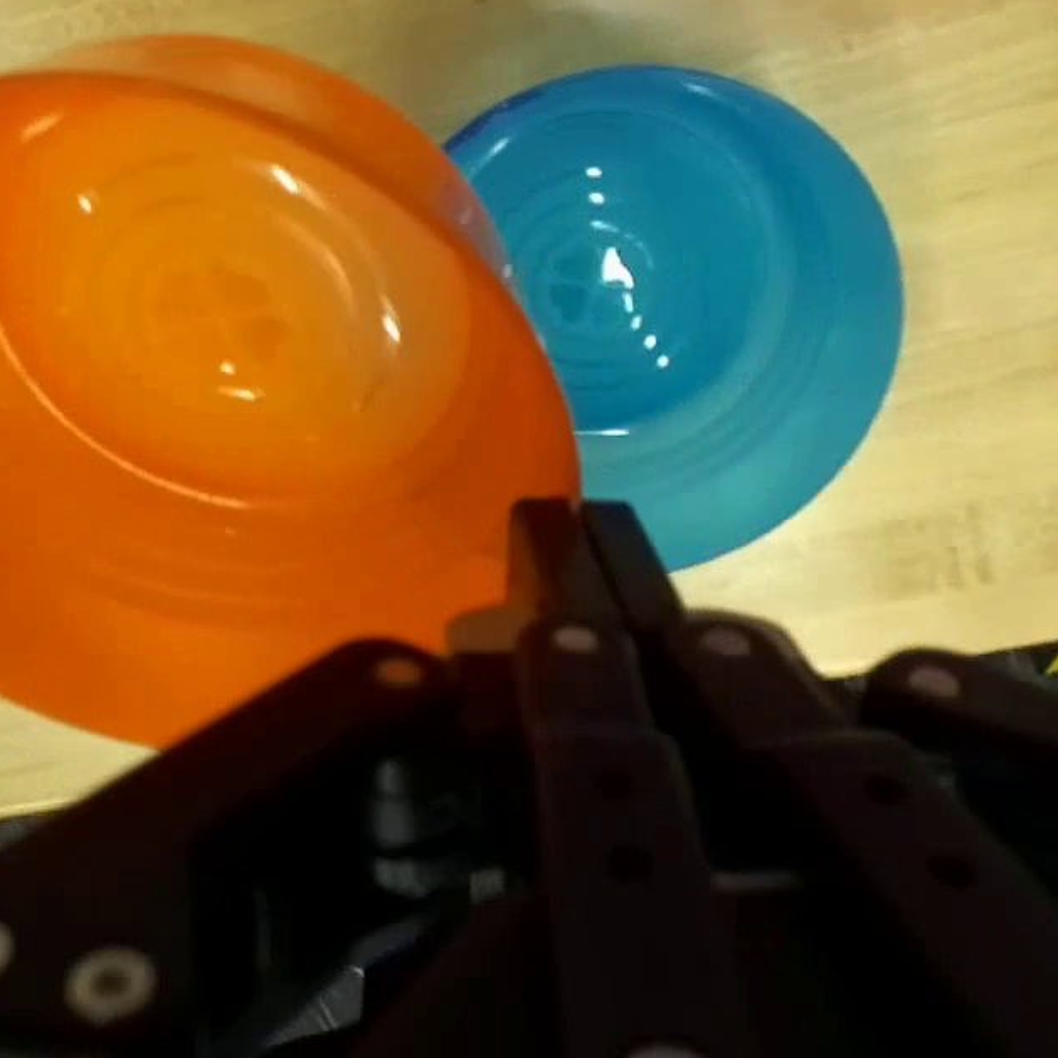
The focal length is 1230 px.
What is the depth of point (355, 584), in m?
0.224
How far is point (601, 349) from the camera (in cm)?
31.6
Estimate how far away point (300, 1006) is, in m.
0.107
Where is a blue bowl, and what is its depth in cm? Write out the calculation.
Pixel: (732, 335)
Edges: (620, 68), (800, 509)
Span in the image = √((800 - 620)² + (509 - 68)²) = 476 px
True span ≈ 11.3 cm
Distance = focal length · true span / span in the image = 1230 · 11.3 / 476 = 29.2 cm
